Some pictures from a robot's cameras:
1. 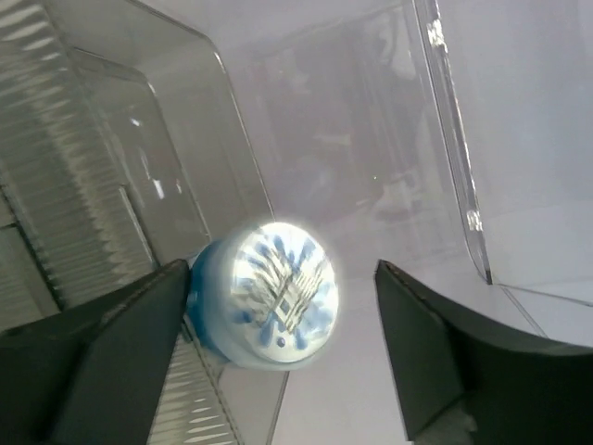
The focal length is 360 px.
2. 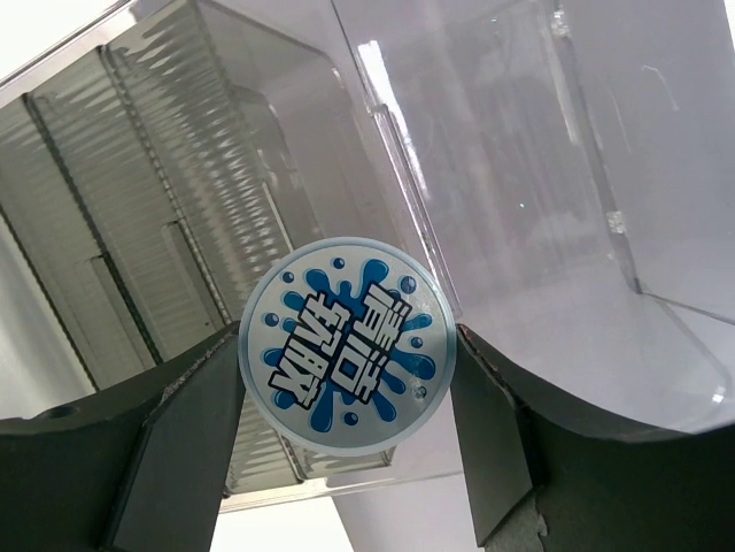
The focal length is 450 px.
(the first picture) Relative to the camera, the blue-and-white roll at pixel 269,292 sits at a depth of 15.9 cm.
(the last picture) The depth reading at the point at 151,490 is 8.0 cm.
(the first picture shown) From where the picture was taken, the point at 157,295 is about 11.8 cm away.
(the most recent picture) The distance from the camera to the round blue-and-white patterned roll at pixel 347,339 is 12.6 cm.
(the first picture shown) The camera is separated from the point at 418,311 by 10.1 cm.
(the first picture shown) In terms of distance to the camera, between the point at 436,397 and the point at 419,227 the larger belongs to the point at 419,227.
